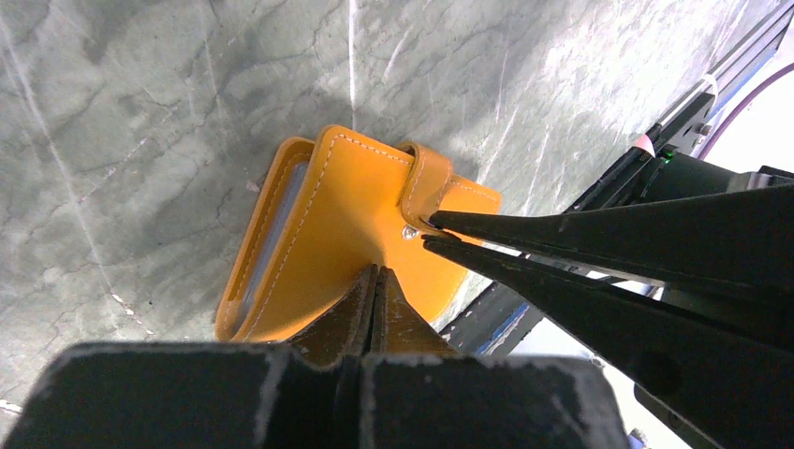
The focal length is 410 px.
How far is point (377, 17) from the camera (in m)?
0.120
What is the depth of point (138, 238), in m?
0.106
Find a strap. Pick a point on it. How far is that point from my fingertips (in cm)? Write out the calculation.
Where the fingertips would meet: at (379, 274), depth ≈ 14.9 cm
Strap: at (422, 191), depth ≈ 14.0 cm
Forward = object depth - fingertip depth = 14.0 - 14.9 = -0.9 cm
Right of the fingertips ≈ 1.5 cm
Down from the fingertips ≈ -3.0 cm
Distance = √(forward² + right² + down²) = √((-0.9)² + 1.5² + (-3.0)²) = 3.5 cm
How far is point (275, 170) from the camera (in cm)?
11.8
